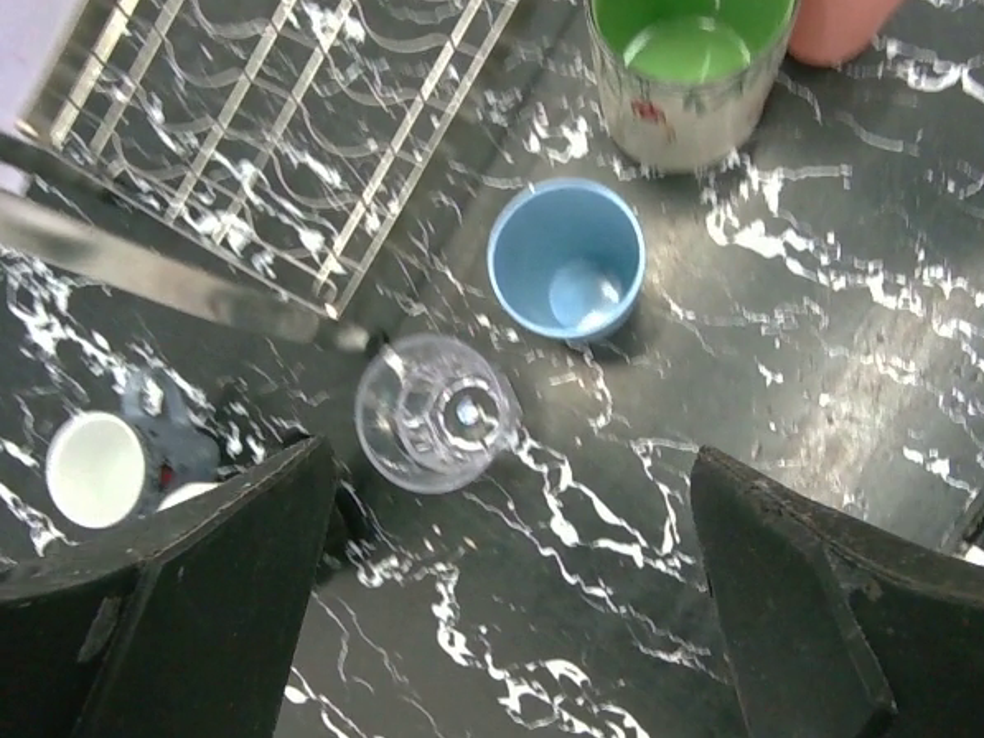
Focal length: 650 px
1. Determine which is closer to the fingertips between the blue cup at (566, 249) and the green mug at (689, 46).
the blue cup
2. how far is the small white cup at (96, 458) off the gripper centerline, left or right in centimeters? Roughly is fine.
26 centimetres left
3. Is the small white cup at (96, 458) still farther away than 7.3 centimetres along the line the tool tip is pointing? (Y/N)
Y
